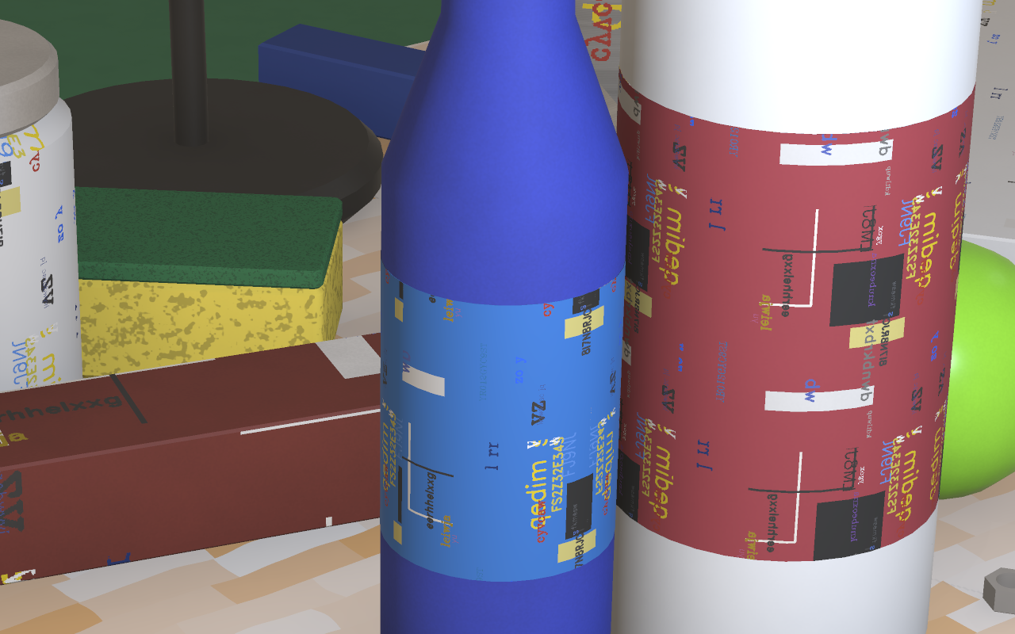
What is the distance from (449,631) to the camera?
2.546 feet

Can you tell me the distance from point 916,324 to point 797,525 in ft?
0.192

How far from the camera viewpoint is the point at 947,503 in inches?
35.19

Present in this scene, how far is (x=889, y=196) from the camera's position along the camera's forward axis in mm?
743

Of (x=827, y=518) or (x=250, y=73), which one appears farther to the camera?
(x=250, y=73)

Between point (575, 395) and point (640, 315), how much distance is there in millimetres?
33

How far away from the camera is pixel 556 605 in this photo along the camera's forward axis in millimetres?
775

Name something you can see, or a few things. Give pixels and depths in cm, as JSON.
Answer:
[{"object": "sponge", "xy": [203, 275], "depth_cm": 93.8}]

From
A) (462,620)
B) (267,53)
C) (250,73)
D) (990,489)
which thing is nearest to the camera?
(462,620)

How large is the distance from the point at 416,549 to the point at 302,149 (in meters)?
0.336

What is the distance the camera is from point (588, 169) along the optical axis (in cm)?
73.3

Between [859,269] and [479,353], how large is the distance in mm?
94

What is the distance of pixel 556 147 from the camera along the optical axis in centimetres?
72.8

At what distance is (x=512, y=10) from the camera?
720mm

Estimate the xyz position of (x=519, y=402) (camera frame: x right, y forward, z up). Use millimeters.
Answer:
(3, 747, -20)

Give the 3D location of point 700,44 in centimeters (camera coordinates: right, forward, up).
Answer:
(4.5, 73.1, 6.4)

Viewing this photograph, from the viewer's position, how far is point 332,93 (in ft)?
3.761

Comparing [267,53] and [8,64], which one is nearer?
[8,64]
